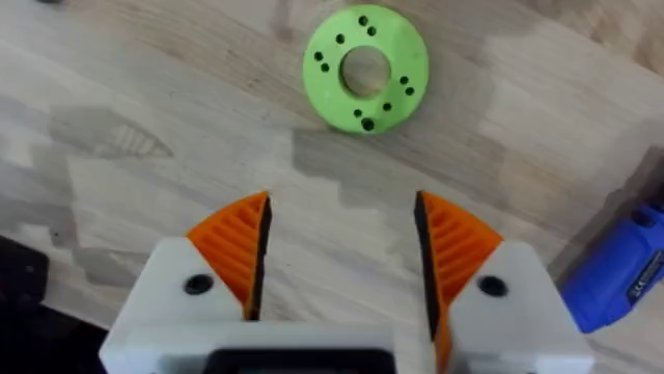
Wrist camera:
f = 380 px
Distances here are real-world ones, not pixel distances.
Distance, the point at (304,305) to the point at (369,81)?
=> Best guess: 22.5 cm.
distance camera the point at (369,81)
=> Maybe 28.6 cm.
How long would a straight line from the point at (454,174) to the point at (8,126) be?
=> They're about 38.4 cm apart.
